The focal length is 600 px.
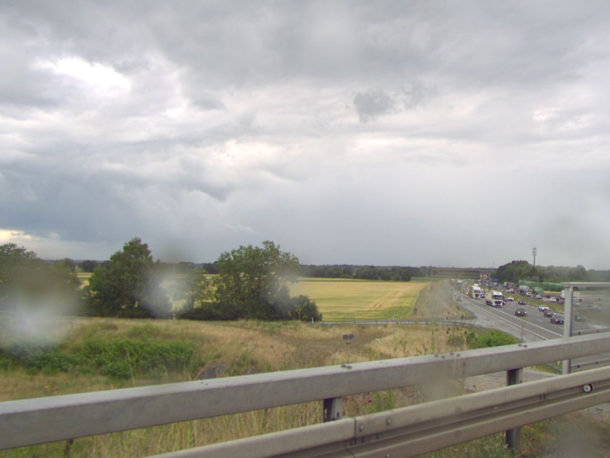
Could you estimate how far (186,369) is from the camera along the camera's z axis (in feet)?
219

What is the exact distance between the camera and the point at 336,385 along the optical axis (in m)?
55.0

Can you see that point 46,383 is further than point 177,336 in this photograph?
No

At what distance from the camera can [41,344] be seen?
73197 mm

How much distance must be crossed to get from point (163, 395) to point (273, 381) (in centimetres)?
1082

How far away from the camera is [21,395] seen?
53883mm

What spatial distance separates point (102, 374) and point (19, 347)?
12.6m

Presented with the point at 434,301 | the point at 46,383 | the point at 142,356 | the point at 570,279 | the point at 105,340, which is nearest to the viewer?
the point at 570,279

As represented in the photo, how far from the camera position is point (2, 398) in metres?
55.7

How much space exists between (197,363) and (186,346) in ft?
13.2

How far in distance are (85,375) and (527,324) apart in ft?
220

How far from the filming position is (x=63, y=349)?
74830 mm

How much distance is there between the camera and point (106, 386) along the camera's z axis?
6248 centimetres

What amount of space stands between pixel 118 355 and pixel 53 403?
58.2ft

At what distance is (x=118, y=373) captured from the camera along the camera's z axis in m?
67.7

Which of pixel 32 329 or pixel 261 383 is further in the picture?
pixel 32 329

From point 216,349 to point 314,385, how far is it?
1765 centimetres

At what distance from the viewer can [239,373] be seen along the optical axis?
63.4 meters

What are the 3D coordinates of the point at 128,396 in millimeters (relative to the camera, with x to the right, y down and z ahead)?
(-17141, 15628, 57715)

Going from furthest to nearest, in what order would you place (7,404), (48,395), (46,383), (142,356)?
(142,356), (46,383), (48,395), (7,404)

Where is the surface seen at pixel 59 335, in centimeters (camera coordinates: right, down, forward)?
(-3175, 1322, 7754)

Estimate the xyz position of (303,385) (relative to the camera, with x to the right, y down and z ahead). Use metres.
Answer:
(-0.18, 14.46, 56.97)

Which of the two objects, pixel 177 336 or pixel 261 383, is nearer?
pixel 261 383
